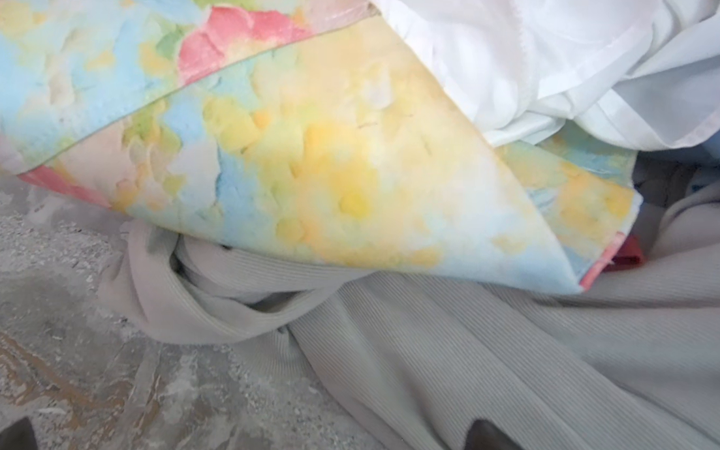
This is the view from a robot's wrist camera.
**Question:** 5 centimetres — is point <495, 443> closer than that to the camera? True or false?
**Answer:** False

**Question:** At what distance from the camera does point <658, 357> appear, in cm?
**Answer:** Roughly 14.8 centimetres

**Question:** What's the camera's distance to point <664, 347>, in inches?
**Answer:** Roughly 5.8 inches

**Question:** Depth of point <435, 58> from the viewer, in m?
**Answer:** Roughly 0.148 metres

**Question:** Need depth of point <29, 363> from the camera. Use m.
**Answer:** Roughly 0.143 metres

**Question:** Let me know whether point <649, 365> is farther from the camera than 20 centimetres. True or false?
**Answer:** False

